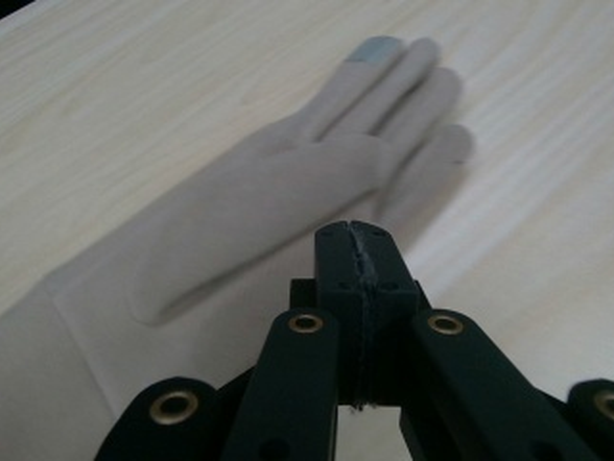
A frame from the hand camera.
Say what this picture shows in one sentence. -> A dark gripper with closed jaws is positioned over a pale grey glove lying on a light wooden surface.
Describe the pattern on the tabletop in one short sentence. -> The tabletop has a pale, streaky wood-grain pattern.
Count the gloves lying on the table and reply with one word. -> One
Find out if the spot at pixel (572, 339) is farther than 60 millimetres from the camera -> yes
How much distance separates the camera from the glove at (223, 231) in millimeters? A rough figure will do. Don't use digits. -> one hundred fifty-six millimetres
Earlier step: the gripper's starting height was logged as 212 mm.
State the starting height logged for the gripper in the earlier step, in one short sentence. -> The logged starting height was 212 mm.
